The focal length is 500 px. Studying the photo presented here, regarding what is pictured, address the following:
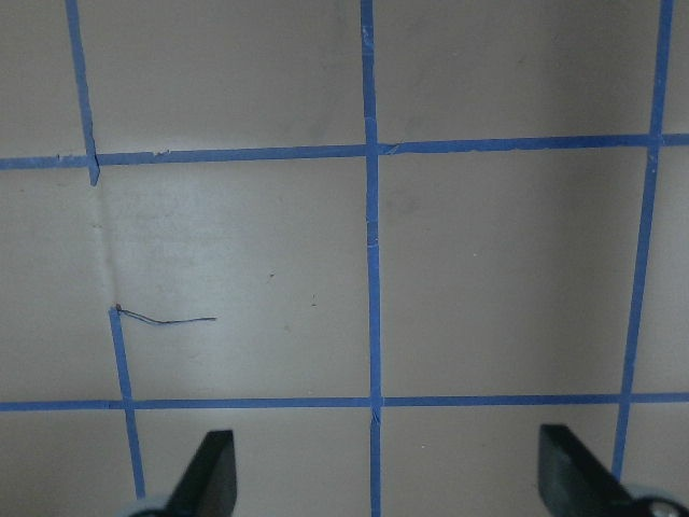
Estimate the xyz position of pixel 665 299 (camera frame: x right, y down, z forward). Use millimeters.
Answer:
(288, 41, 454)

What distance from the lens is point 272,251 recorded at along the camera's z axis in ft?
1.492

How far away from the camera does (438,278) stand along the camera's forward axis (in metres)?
0.456

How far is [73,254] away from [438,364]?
35.7 cm

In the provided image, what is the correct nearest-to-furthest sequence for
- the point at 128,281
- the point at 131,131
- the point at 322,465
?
the point at 131,131 → the point at 128,281 → the point at 322,465

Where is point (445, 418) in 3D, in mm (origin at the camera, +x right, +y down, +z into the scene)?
(93, 161, 490)

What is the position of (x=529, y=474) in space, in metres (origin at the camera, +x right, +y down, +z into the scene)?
(0.180, 0.222, 0.503)

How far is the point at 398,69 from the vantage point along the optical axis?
0.414 m

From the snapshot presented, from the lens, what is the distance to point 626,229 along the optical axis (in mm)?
440

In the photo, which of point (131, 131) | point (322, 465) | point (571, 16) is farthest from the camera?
point (322, 465)

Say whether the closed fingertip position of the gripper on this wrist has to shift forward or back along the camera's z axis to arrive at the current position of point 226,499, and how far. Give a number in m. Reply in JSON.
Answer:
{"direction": "back", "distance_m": 0.025}

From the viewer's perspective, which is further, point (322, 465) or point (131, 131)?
point (322, 465)

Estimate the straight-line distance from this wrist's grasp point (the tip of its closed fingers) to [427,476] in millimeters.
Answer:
391

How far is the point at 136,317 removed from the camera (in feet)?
1.553

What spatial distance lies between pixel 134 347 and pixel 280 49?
1.014 feet

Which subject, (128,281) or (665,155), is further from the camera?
(128,281)

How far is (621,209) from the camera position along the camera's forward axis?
0.436 metres

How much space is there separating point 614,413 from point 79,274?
1.736 ft

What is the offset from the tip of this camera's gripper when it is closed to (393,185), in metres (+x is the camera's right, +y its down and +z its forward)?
(0.027, -0.121, 0.277)

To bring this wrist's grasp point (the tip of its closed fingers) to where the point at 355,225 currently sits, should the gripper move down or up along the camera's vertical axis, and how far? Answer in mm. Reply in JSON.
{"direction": "up", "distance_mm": 87}

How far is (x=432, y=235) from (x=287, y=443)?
25.5 cm

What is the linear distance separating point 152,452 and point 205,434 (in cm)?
6.1

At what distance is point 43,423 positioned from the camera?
0.505 m

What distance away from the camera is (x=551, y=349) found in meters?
0.470

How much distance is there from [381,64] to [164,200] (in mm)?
225

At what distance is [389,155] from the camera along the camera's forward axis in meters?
0.431
